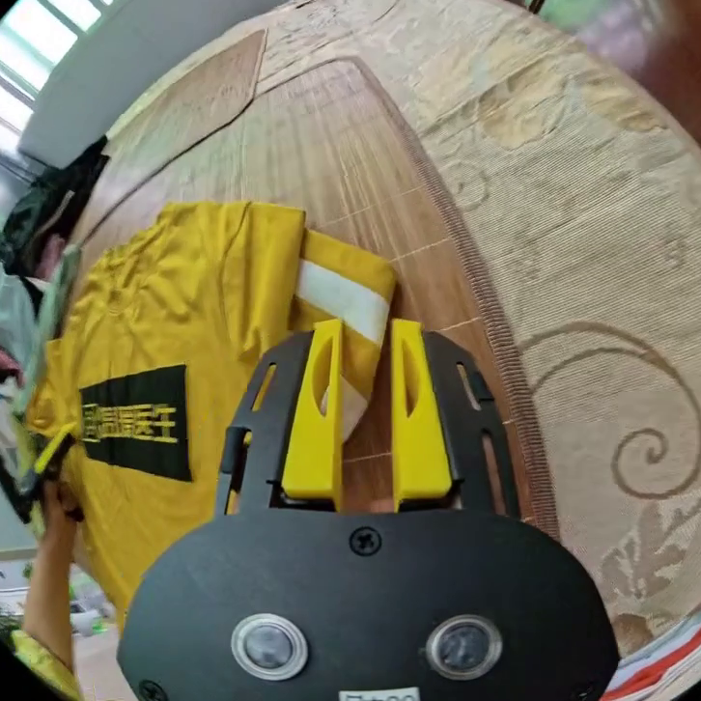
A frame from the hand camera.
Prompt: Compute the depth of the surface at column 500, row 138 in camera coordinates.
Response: Approx. 0.184 m.

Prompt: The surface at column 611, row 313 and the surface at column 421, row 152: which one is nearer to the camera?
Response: The surface at column 611, row 313.

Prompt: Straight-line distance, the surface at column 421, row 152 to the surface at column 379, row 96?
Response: Approx. 0.144 m.

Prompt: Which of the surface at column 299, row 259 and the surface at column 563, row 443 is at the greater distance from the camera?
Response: The surface at column 299, row 259.

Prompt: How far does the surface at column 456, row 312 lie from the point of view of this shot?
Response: Approx. 0.205 m.

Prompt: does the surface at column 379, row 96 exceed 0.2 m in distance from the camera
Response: Yes.

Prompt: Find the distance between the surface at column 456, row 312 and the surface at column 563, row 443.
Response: Approx. 0.134 m.

